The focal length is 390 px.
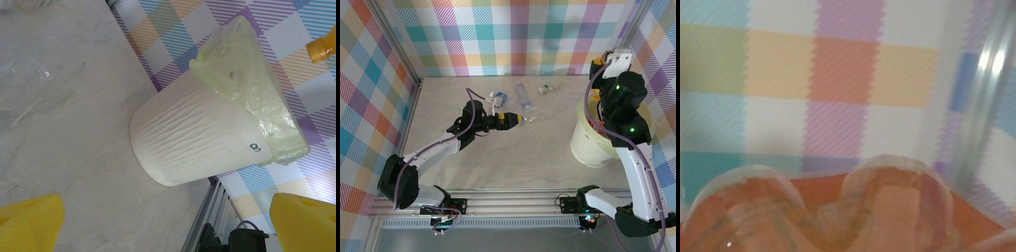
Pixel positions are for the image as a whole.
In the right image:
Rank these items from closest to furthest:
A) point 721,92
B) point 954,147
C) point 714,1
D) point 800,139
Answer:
point 714,1
point 721,92
point 800,139
point 954,147

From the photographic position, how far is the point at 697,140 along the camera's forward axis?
0.537m

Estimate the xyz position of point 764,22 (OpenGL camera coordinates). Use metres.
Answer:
(-0.107, 0.132, -0.503)

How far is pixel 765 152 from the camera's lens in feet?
1.856

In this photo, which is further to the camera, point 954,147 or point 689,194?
point 954,147

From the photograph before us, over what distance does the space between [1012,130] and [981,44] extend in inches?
5.19

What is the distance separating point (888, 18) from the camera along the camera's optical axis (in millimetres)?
538

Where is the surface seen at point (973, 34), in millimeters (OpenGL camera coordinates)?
(177, 129, -572)

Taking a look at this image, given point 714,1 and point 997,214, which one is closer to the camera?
point 714,1

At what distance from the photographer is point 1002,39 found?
0.555 metres

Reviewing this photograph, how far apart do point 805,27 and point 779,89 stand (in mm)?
90

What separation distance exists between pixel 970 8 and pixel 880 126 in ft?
0.678

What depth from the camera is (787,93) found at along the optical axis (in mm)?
542

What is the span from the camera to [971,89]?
23.27 inches

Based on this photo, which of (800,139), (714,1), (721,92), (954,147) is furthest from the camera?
(954,147)

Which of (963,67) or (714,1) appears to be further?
(963,67)

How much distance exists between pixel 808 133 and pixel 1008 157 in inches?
11.17

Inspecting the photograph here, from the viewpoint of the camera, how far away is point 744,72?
0.519m

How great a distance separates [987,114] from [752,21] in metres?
0.357

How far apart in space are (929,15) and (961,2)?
0.047 m

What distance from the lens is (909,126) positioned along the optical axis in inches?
23.72

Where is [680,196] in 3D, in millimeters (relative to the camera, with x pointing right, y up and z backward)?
(-250, -105, -561)

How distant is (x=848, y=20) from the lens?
0.526 m
